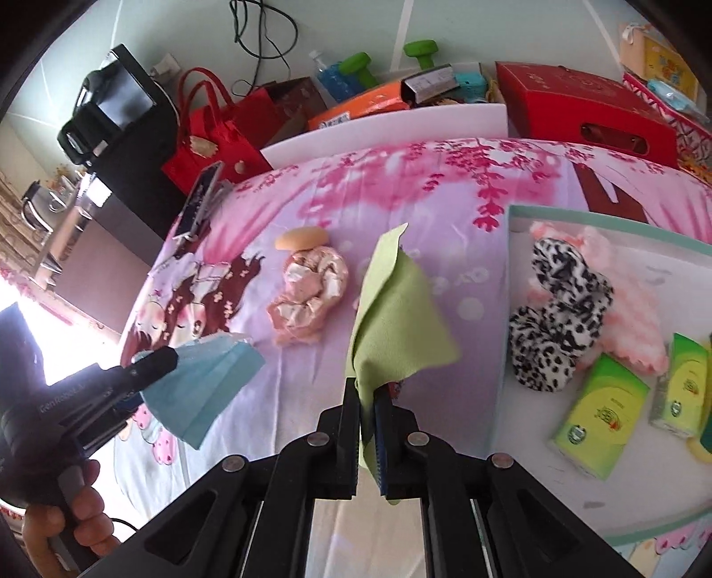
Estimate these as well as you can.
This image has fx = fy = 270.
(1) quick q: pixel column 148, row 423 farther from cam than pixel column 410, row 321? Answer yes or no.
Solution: Yes.
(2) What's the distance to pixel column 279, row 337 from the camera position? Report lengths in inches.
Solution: 8.6
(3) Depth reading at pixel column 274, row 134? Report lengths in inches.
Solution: 17.1
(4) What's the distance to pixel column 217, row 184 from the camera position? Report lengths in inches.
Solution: 17.9
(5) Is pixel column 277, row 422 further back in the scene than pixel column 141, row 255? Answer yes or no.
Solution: No.
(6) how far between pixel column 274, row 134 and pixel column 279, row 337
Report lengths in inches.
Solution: 17.4
